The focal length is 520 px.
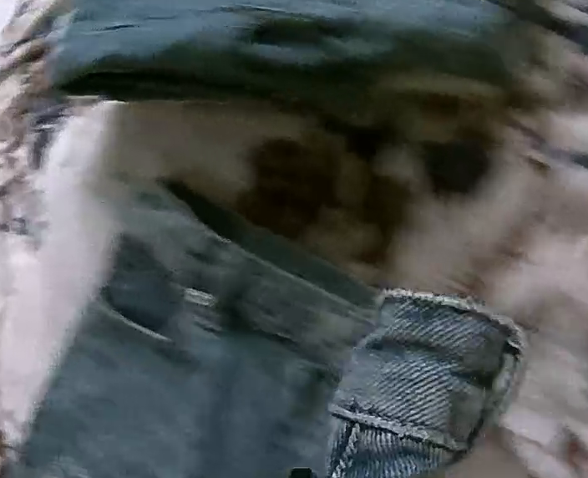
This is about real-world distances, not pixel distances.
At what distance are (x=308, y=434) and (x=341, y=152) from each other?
0.564 feet

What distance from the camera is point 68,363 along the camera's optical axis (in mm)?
381

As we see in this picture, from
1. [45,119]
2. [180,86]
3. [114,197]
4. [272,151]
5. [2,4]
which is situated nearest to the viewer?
[180,86]

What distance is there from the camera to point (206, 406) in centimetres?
31.1

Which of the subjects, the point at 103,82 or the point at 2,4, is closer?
the point at 103,82

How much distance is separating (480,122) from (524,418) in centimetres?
16.8

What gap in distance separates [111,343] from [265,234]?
145 mm

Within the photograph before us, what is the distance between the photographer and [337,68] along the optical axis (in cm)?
25.3

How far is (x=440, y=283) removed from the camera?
0.890 feet

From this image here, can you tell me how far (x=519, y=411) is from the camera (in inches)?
9.27

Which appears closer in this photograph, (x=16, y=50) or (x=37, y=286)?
(x=37, y=286)

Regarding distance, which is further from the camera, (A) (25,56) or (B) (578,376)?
(A) (25,56)

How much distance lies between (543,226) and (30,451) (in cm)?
42.8

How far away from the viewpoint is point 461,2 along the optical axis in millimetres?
218

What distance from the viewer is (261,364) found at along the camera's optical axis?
0.994ft

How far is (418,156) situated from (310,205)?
0.07 metres

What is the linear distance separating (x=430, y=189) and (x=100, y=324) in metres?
0.26

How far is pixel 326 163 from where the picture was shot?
1.055 ft

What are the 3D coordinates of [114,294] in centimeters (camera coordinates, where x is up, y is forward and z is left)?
(-3.7, 36.6, 13.4)

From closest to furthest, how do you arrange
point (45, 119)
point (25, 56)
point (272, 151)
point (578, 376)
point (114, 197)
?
point (578, 376), point (272, 151), point (114, 197), point (45, 119), point (25, 56)

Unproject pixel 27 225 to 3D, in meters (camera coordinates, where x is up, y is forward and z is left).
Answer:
(0.025, 0.461, 0.261)

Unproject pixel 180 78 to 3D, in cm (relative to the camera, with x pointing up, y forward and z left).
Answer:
(10.0, 29.9, 6.9)

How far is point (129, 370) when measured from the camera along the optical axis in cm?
34.7
